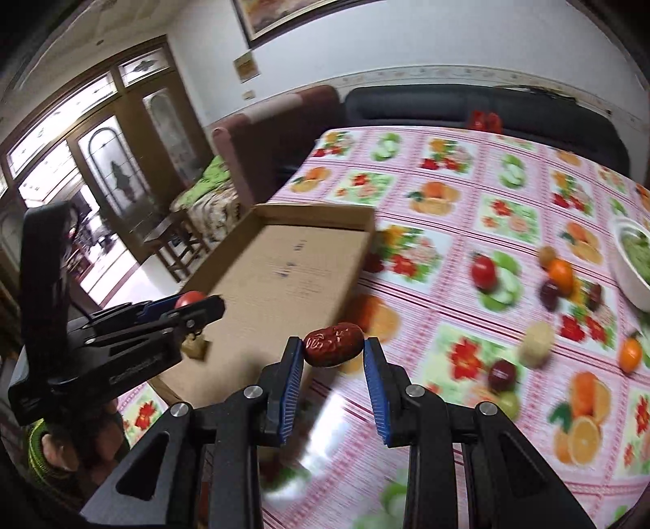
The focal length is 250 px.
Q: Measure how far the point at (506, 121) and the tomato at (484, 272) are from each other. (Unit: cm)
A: 122.8 centimeters
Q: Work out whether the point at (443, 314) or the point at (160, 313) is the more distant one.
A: the point at (443, 314)
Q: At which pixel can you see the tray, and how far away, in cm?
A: (284, 276), 30.1 centimeters
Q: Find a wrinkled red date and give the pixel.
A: (333, 350)
